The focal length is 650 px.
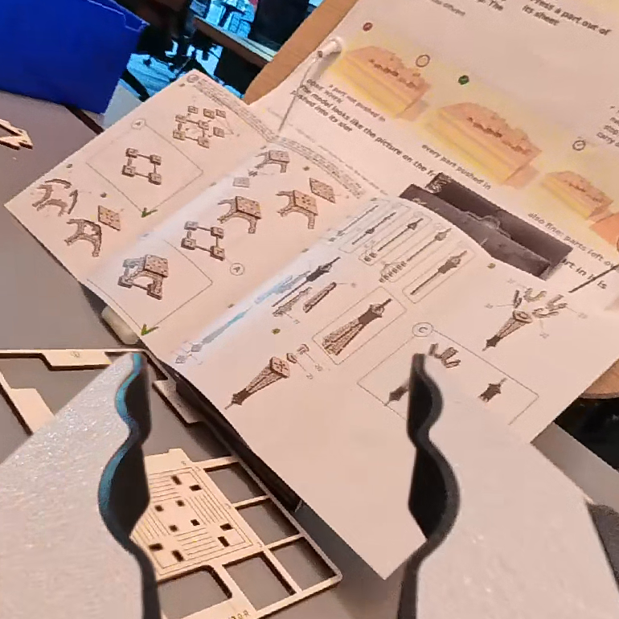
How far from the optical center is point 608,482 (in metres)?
0.506

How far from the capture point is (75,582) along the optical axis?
0.072 metres

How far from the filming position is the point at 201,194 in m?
0.420

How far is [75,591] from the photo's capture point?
0.232ft

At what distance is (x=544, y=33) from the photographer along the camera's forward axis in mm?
438

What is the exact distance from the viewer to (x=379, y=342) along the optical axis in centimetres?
32.5

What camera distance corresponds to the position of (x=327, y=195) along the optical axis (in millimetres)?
404

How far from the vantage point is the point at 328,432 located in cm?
29.1
